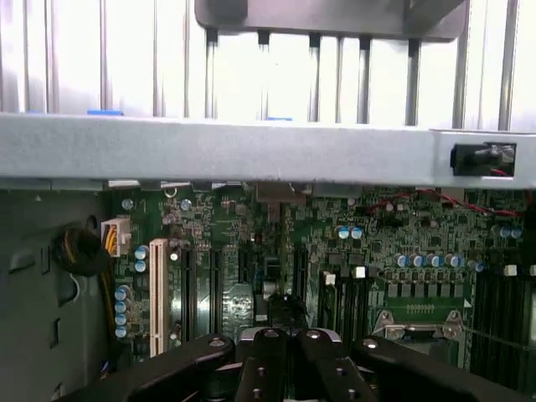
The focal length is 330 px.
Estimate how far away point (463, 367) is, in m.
0.259
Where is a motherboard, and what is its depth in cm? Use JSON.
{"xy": [380, 261], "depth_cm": 24.9}
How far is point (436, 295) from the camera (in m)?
0.252
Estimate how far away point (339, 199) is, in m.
0.244
